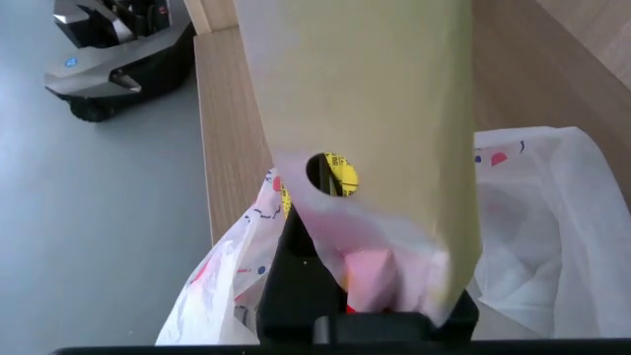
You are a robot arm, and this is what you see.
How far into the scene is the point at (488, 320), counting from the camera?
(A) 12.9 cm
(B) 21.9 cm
(B)
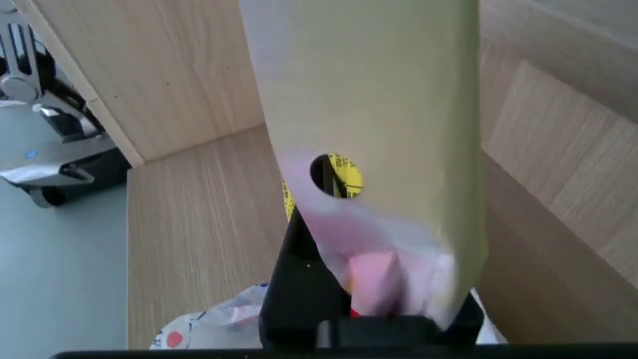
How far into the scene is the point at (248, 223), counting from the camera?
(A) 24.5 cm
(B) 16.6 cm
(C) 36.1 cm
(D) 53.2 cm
(C)
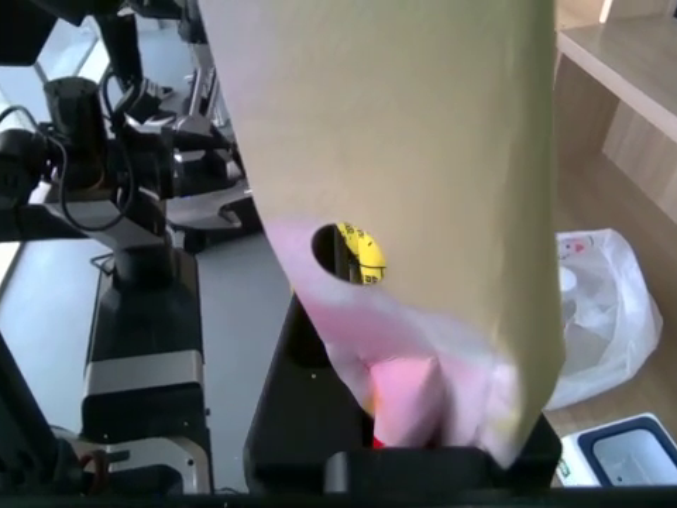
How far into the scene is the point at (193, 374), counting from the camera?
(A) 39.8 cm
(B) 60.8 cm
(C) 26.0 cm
(B)
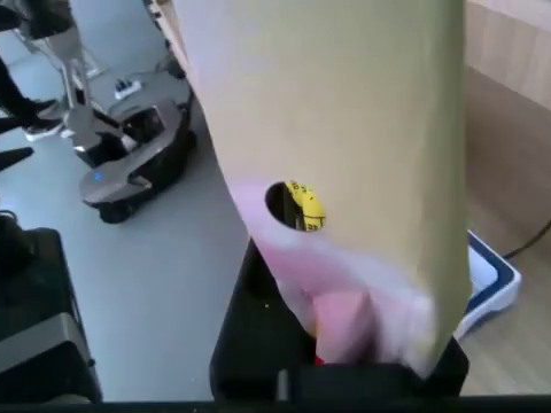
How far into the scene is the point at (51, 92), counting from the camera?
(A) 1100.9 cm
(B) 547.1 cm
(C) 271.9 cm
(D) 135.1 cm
(C)
